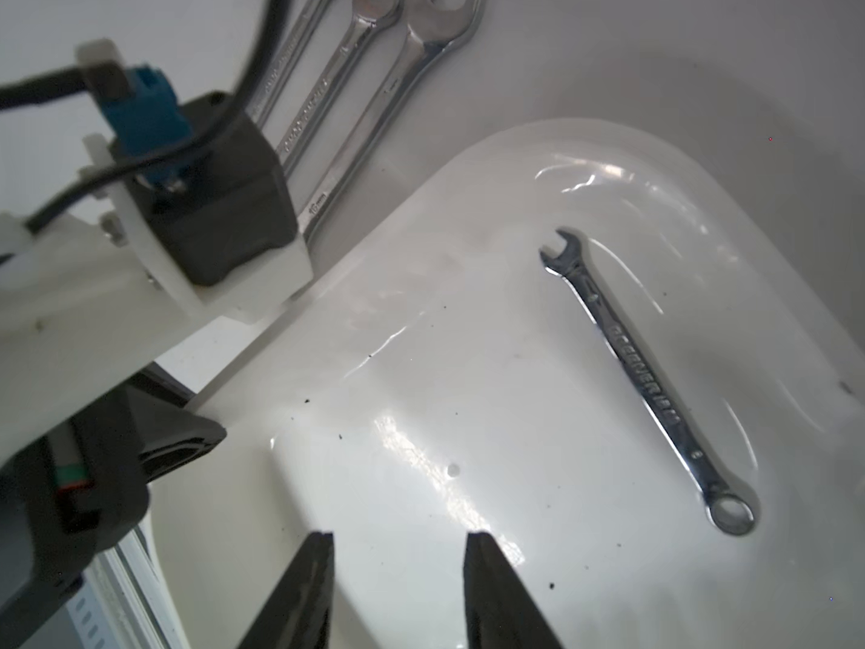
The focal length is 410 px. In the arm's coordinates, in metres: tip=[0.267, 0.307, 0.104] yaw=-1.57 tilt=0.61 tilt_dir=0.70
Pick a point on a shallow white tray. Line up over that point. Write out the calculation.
Shallow white tray: at (436, 402)
Going straight down, the gripper lands at: (475, 443)
Gap right in the image ≈ -0.018 m
Gap up in the image ≈ 0.015 m
Image right, in the arm's axes = (cos(yaw), sin(yaw)) = (cos(-1.57), sin(-1.57)) = (0.001, -1.000)
Image up, in the arm's axes = (-sin(yaw), cos(yaw)) = (1.000, 0.001)
Move = gap right × image right + gap up × image up = -0.018 × (0.001, -1.000) + 0.015 × (1.000, 0.001) = (0.015, 0.018) m
Goal = tip + move = (0.267, 0.307) + (0.015, 0.018) = (0.282, 0.325) m
Distance to move = √(0.015² + 0.018²) = 0.023 m
Lined up to begin with (within 0.02 m)? 0.023 ≥ 0.02, so no
